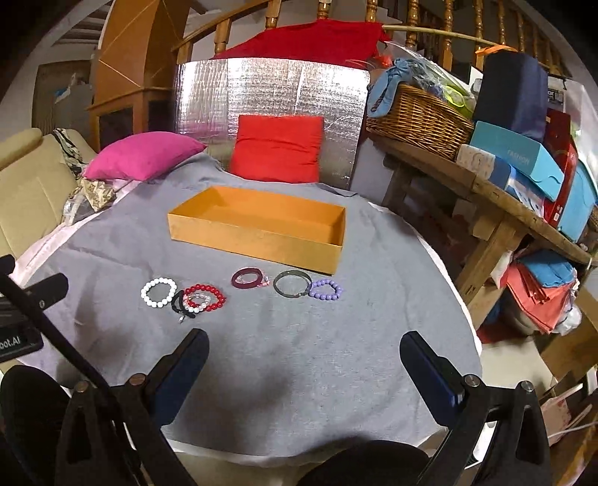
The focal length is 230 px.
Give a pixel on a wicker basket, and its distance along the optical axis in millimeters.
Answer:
(419,116), 592 millimeters

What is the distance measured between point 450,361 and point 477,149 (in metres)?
0.637

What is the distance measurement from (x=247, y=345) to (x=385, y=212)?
629 mm

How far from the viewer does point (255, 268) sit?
39.3cm

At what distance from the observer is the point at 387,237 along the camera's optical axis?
0.581 metres

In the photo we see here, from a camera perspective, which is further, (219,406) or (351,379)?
(351,379)

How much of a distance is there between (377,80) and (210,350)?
0.891 metres

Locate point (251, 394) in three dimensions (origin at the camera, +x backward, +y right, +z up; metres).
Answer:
(-0.239, -0.062, -0.157)

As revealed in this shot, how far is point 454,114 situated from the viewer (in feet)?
1.725

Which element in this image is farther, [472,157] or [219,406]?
[472,157]

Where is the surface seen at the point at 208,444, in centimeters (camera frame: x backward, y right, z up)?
(-17.8, -10.4, -19.9)

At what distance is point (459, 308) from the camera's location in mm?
413

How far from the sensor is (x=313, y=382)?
0.265 meters

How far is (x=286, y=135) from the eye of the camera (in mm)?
944

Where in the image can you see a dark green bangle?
[292, 284]

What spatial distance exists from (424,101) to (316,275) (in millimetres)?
697

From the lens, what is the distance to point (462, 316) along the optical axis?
15.52 inches

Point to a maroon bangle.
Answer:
[247, 279]

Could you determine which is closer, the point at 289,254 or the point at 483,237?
the point at 289,254

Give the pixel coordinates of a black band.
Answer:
(179, 302)

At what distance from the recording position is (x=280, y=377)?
0.262 metres

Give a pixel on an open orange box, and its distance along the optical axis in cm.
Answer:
[258, 239], 40.9 cm
